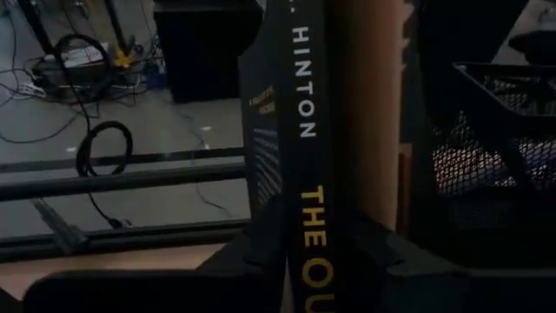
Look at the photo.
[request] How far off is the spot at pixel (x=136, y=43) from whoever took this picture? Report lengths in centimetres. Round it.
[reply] 222
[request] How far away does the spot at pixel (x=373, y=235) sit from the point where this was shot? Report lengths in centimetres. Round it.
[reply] 7
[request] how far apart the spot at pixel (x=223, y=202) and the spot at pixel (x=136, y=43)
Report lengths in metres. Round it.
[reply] 1.67
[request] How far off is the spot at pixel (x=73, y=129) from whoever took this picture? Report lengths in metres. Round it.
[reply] 1.64
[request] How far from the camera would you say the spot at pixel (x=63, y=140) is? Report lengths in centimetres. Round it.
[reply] 155
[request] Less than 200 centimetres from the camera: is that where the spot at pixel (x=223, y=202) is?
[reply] yes
